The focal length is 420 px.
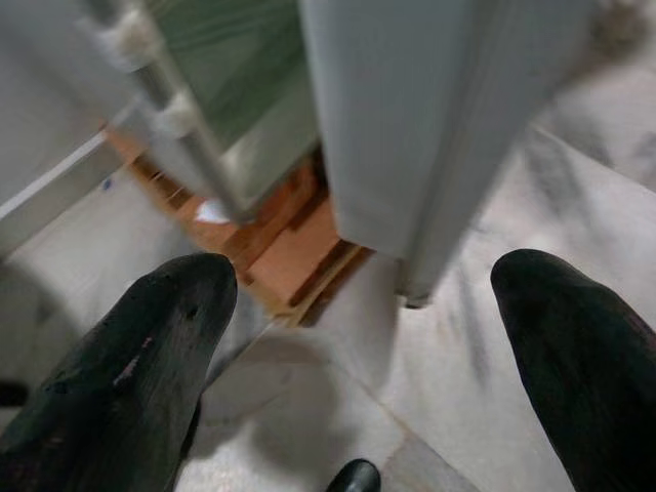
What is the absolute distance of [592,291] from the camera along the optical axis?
73mm

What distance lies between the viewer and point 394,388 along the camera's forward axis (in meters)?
0.66

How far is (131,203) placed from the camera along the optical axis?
831mm

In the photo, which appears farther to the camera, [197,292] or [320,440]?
[320,440]

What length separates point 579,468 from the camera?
0.231ft

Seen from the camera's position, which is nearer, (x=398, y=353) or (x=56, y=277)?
(x=398, y=353)

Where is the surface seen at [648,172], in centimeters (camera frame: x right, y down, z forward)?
(61.7, -13.0, 79.7)

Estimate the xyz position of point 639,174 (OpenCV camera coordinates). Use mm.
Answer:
(599, -126, 796)

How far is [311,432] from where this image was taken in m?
0.65

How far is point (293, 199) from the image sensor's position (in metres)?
0.66

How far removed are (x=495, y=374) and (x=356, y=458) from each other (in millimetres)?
256

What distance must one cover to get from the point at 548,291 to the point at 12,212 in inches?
37.25

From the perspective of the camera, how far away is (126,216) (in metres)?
0.82

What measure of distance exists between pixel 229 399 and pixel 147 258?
308mm

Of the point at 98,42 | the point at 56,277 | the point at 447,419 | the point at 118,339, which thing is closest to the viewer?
the point at 118,339

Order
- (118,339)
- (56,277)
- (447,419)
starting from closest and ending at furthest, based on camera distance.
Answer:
(118,339) < (447,419) < (56,277)

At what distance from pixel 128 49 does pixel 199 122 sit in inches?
3.27

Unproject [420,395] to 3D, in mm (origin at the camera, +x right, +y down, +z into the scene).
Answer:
(147, 246, 658)

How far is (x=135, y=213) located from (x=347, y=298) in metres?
0.46

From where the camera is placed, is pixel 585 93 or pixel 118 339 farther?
pixel 585 93

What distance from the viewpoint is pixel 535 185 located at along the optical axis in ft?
2.60

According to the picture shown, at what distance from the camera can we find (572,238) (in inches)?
29.34

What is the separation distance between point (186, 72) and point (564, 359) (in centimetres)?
30.0
